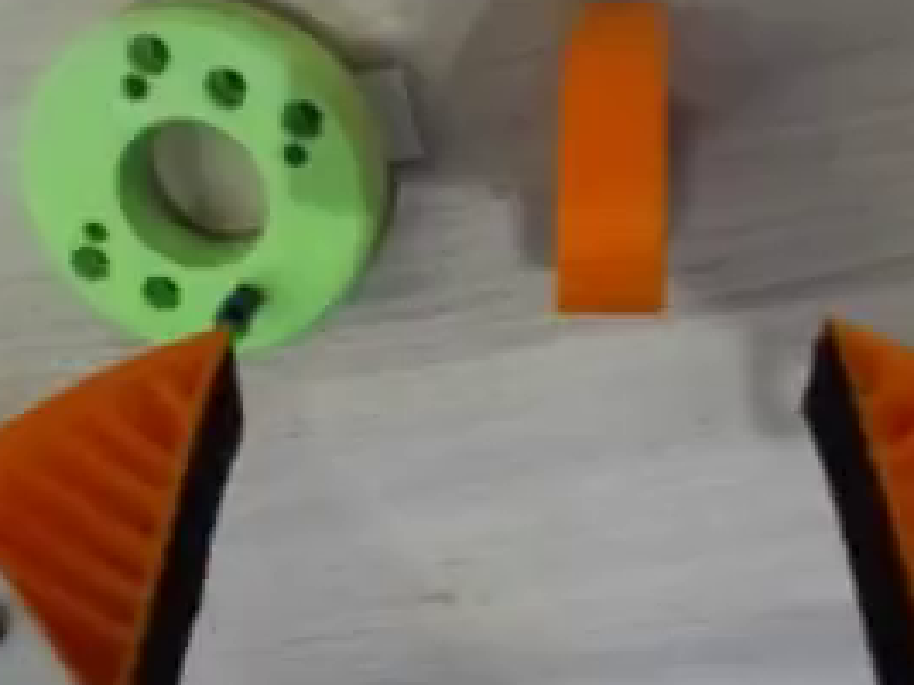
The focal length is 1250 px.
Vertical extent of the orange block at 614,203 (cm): 8.7
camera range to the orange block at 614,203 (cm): 23.1
